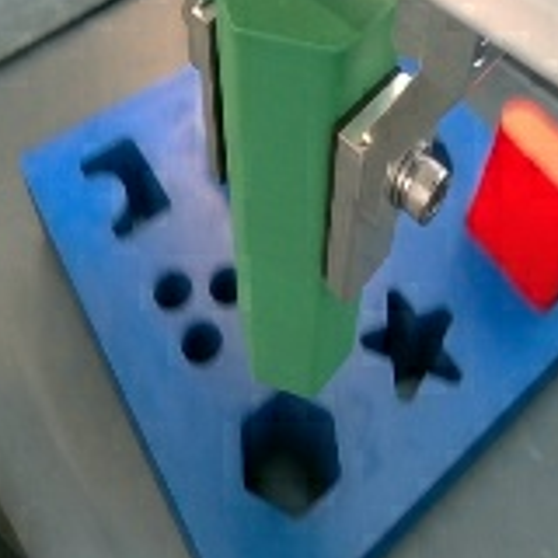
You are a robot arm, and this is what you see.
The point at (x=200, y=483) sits 213 millimetres from the camera.
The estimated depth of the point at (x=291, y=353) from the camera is 166 millimetres.
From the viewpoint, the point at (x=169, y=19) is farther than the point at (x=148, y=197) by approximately 124 millimetres.
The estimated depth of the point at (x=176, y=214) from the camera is 278 millimetres.
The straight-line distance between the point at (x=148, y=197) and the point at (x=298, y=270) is 193 millimetres.
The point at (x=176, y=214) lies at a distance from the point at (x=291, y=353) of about 132 millimetres.
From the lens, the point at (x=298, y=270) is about 142 millimetres away.
